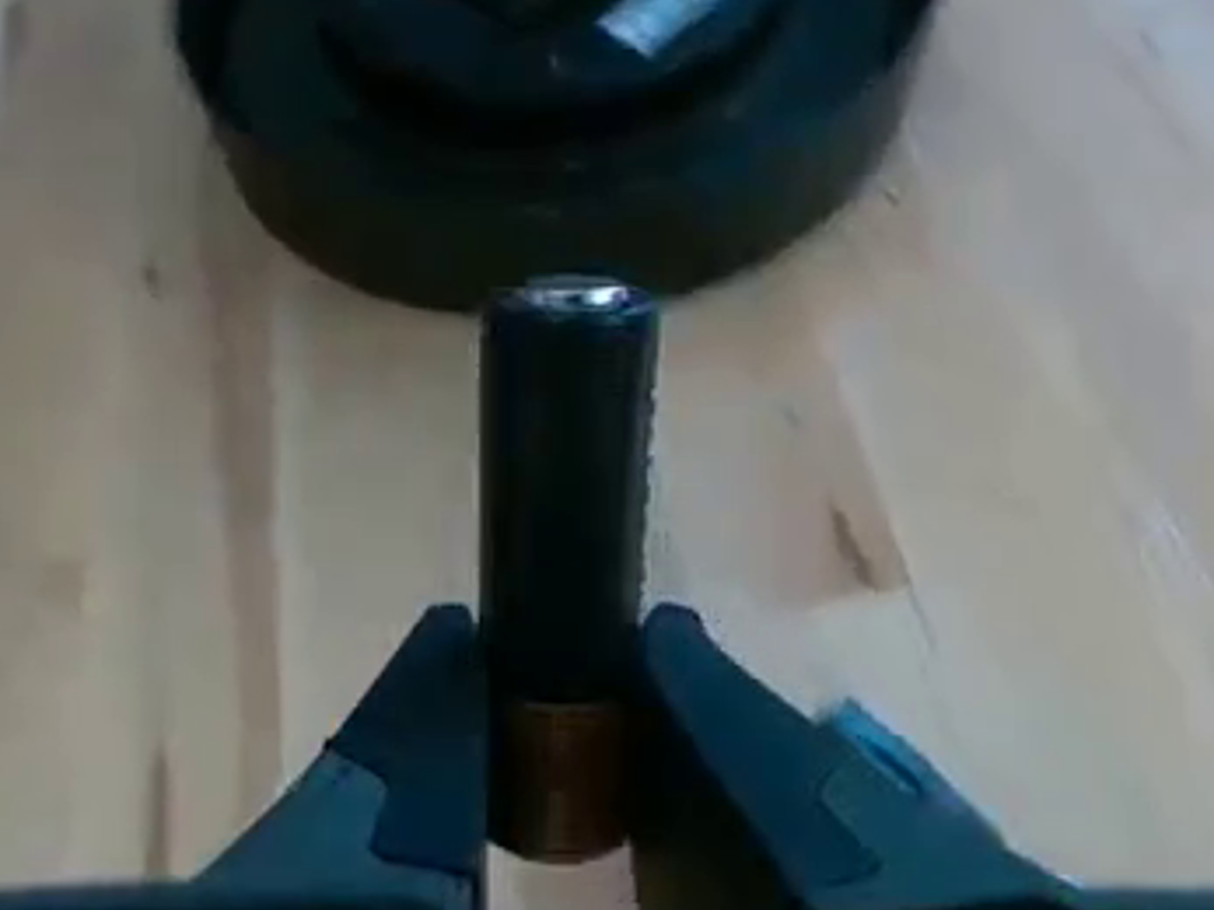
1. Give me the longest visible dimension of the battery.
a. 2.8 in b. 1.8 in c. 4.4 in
b. 1.8 in
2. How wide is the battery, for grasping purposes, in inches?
0.5 in
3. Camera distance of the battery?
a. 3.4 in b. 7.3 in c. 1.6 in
a. 3.4 in
